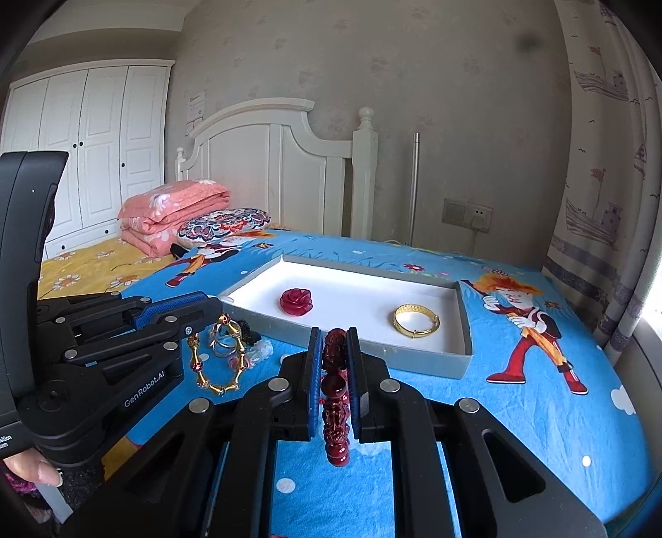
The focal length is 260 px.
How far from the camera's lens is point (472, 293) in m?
0.390

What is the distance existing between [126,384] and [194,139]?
1.863 meters

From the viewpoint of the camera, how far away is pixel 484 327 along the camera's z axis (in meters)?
0.300

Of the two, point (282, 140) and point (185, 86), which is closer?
point (282, 140)

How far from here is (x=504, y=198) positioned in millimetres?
699

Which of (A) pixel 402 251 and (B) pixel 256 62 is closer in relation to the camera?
(A) pixel 402 251

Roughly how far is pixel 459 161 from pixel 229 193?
3.863 ft

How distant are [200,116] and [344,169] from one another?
1.312 metres

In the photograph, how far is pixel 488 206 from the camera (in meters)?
0.740

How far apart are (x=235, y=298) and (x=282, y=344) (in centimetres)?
10.5

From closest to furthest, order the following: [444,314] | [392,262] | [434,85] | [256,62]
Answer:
[444,314] → [392,262] → [434,85] → [256,62]

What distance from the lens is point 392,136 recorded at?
83.5cm

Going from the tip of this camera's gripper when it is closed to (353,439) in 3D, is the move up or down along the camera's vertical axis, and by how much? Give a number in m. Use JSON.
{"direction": "down", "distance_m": 0.093}

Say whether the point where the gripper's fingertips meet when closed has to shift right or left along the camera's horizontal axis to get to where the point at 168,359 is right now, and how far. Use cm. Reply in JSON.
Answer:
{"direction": "left", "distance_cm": 7.3}

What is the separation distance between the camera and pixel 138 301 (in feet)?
0.433

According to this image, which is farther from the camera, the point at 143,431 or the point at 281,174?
the point at 281,174

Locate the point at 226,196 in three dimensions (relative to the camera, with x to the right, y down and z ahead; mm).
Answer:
(-600, -435, 1310)

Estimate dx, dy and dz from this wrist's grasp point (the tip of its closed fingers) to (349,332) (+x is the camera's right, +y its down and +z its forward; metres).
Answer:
(0.006, -0.010, -0.017)

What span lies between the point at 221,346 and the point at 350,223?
32.61 inches

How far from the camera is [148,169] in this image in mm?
1694

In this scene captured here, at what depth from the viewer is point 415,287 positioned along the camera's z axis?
1.231 feet

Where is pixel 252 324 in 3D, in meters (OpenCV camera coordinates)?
(-0.093, 0.058, 0.280)

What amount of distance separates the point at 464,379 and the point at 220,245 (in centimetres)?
55.3

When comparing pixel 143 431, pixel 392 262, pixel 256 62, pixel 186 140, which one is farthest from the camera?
pixel 186 140

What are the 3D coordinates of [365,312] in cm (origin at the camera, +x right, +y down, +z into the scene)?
(4.4, 5.1, 33.2)

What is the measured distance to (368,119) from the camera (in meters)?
0.806

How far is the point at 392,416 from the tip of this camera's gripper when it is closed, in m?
0.069
